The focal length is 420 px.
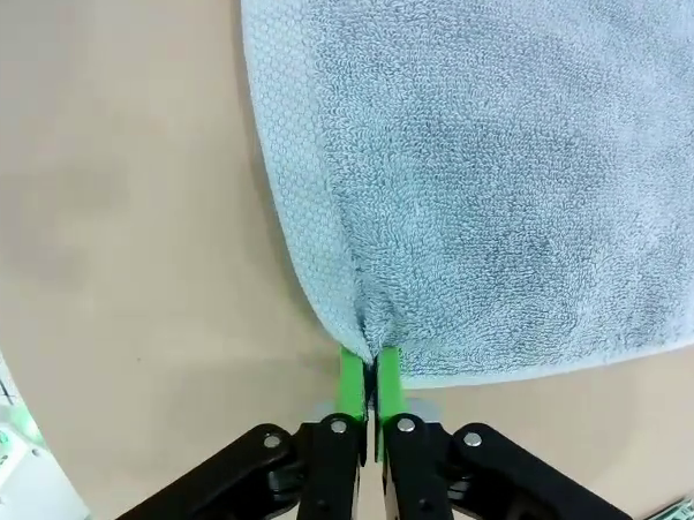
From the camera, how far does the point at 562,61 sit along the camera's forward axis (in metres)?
0.119

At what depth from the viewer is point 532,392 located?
6.72 inches

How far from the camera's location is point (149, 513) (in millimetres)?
73

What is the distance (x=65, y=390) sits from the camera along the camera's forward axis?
0.512 feet

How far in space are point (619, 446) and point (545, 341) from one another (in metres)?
0.123

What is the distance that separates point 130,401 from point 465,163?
0.166 m

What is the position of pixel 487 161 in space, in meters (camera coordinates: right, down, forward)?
(0.046, -0.033, 0.131)

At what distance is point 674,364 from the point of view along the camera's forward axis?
0.576 feet

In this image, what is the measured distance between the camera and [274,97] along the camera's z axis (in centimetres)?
12.0

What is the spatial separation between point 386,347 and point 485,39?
0.108 m

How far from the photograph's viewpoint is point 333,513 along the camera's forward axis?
0.244 feet

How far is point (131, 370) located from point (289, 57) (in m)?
0.134

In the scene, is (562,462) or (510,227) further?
(562,462)

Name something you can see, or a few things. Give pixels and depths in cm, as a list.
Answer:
- cloth (500,182): 13.4 cm

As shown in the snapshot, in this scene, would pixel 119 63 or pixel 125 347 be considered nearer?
pixel 119 63

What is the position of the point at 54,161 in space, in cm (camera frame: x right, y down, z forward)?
(-10.4, -3.6, 12.0)

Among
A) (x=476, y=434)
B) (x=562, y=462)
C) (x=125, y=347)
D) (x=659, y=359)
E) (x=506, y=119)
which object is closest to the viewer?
(x=476, y=434)

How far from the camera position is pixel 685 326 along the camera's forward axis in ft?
0.524
